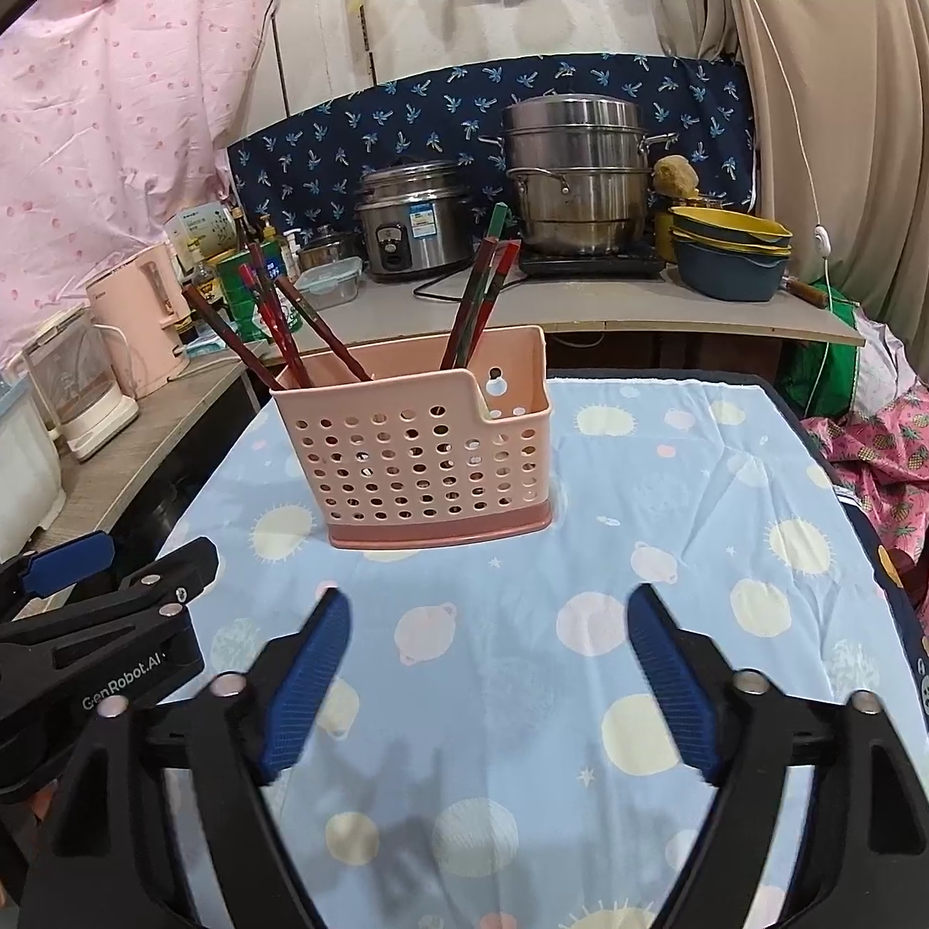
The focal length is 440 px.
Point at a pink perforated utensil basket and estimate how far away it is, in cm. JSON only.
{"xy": [420, 456], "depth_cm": 29.4}
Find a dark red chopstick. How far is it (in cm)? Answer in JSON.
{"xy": [201, 308], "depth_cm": 20.3}
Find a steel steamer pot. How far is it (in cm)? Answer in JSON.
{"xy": [579, 172], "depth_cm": 62.3}
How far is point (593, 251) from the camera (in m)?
0.74
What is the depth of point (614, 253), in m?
0.74
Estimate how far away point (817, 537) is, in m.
0.30
